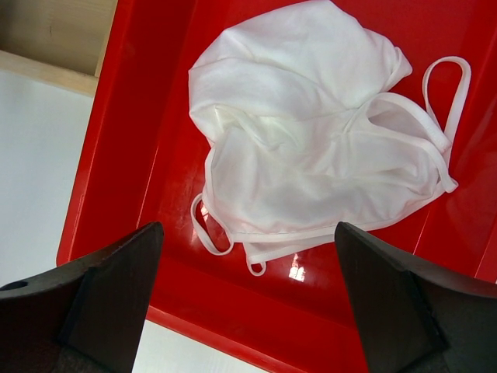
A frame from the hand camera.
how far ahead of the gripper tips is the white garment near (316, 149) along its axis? 0.092 meters.
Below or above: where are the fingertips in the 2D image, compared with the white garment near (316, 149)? Below.
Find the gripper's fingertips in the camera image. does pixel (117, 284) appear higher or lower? Lower.
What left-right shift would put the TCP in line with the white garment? 0.052 meters to the right.
